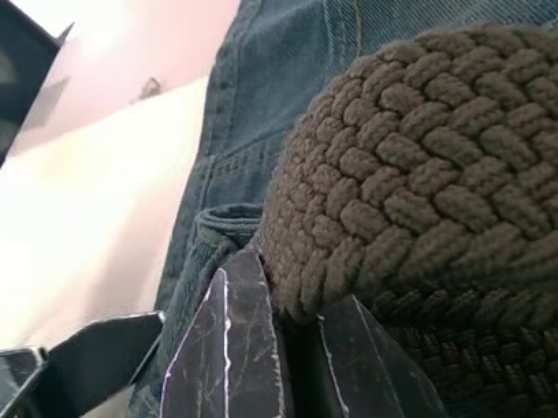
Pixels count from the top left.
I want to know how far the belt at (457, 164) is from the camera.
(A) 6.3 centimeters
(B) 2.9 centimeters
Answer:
(A) 6.3 centimeters
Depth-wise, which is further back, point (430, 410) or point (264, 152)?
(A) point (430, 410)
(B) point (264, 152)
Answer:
(B) point (264, 152)
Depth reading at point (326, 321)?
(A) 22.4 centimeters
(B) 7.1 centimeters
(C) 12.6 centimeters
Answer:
(B) 7.1 centimeters
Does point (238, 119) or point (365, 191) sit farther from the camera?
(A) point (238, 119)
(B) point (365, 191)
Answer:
(A) point (238, 119)
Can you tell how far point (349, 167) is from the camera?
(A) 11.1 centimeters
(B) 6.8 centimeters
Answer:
(B) 6.8 centimeters
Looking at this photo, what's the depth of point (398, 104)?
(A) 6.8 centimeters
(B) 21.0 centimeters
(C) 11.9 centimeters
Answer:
(A) 6.8 centimeters
